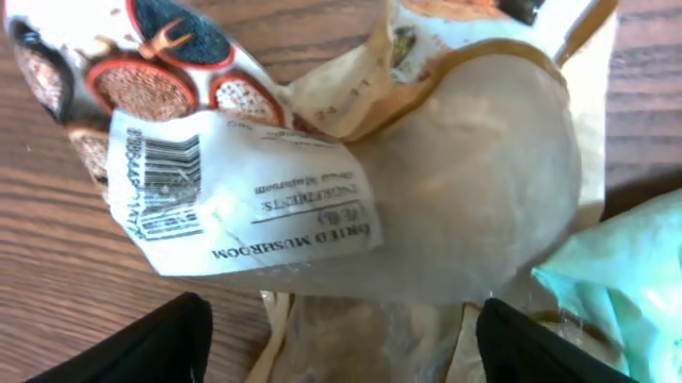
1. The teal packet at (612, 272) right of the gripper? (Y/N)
Y
